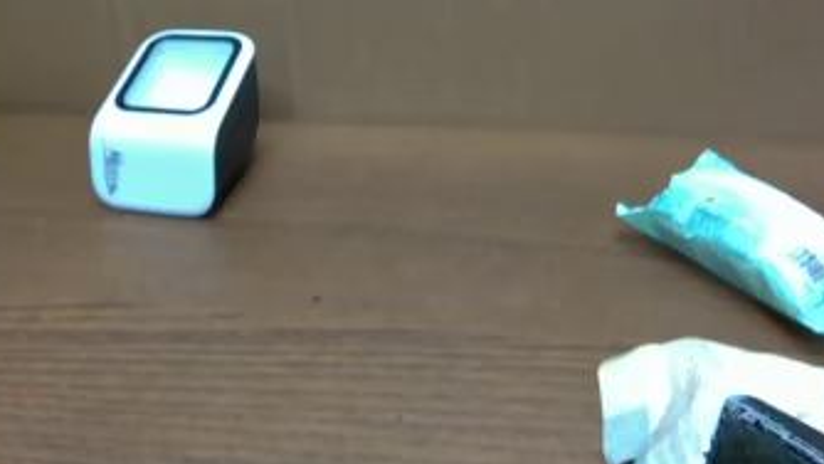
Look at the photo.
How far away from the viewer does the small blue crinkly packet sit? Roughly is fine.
0.40 metres
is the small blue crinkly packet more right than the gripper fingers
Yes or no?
yes
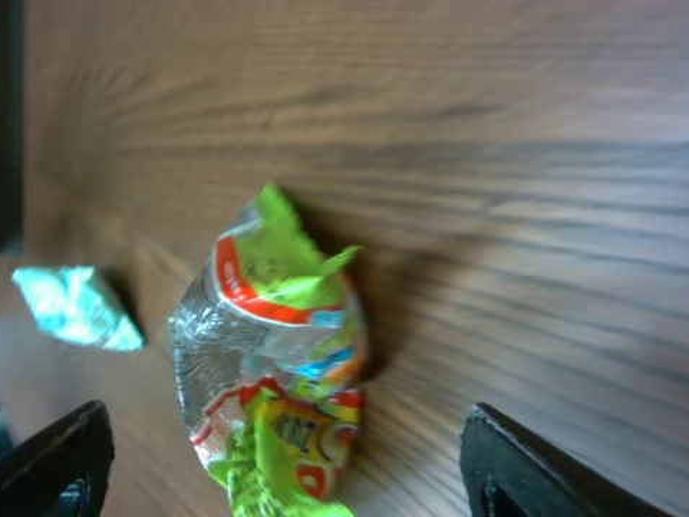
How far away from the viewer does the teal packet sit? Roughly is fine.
0.35 metres
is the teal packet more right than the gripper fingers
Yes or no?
no
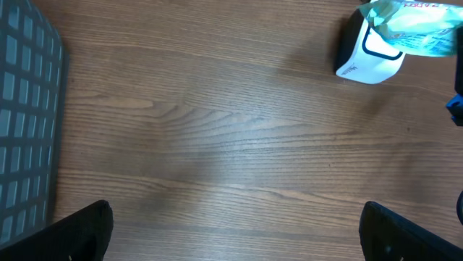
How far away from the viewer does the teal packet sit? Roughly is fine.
0.24 metres
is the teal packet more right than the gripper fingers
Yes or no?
yes
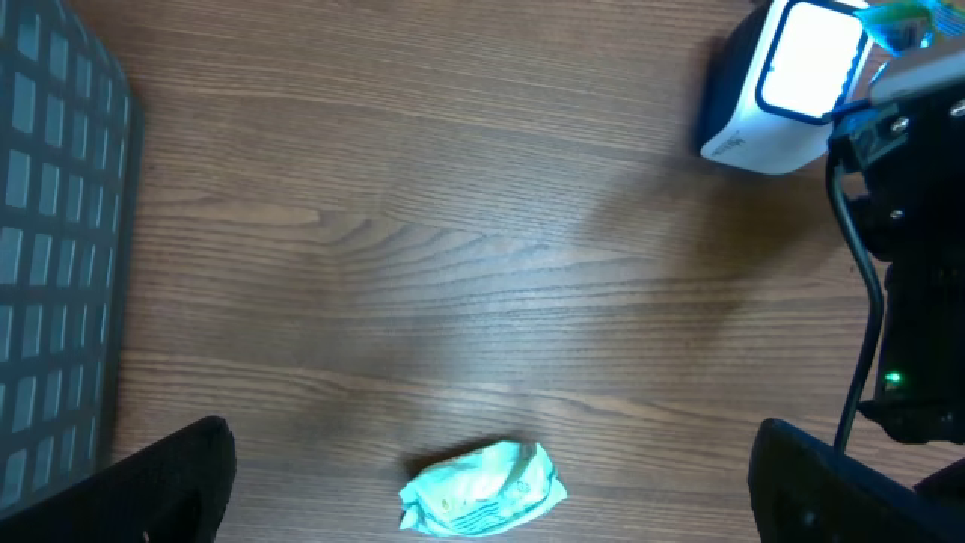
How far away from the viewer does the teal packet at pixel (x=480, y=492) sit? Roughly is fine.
0.35 metres
